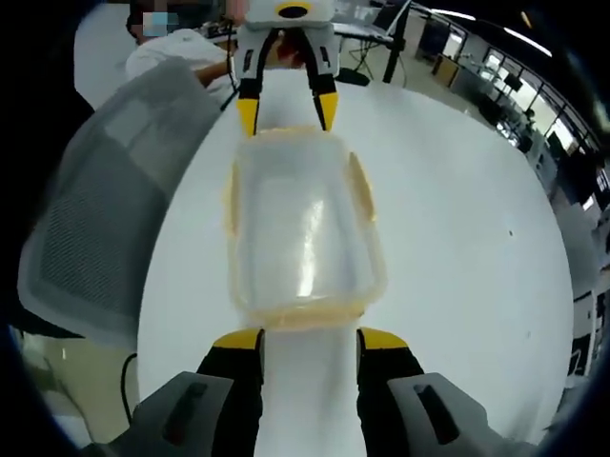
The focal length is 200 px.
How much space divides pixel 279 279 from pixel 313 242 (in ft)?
0.173

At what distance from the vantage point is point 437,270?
211mm

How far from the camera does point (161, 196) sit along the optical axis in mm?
243

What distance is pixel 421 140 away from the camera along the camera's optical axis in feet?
1.067

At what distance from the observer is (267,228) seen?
0.217 meters

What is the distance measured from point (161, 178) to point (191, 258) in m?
0.150

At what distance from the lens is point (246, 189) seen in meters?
0.240

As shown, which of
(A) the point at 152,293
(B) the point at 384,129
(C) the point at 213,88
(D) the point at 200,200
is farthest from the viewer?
(C) the point at 213,88

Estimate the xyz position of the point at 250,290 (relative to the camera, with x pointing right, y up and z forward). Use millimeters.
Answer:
(-58, -56, 191)

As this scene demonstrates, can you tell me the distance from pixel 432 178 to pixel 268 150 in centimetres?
26.5

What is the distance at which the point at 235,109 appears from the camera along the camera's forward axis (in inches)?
13.12

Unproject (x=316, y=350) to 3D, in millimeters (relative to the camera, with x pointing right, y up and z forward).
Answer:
(8, -112, 171)

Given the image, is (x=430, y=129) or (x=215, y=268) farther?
(x=430, y=129)

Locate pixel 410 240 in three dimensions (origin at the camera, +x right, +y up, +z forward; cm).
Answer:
(12.6, -0.7, 22.7)

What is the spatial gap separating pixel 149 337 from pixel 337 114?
1.512 ft

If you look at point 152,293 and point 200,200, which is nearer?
point 152,293

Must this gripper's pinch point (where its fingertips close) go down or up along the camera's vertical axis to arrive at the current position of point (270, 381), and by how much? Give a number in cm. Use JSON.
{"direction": "down", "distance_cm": 8.7}

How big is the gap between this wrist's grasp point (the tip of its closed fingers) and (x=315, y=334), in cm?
6.6

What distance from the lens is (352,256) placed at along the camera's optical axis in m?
0.215

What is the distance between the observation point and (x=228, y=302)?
18.6 cm

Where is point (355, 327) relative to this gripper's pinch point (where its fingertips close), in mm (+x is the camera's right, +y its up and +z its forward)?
(35, -37, 55)

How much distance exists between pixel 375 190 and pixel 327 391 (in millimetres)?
247

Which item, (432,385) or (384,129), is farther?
(384,129)

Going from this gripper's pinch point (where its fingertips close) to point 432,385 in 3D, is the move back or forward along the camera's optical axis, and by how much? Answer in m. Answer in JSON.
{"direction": "back", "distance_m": 0.082}

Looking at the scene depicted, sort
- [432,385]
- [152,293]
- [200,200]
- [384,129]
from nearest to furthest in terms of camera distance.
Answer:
[432,385] < [152,293] < [200,200] < [384,129]

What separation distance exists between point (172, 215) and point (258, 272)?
14.7 centimetres

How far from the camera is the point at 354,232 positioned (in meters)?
0.227
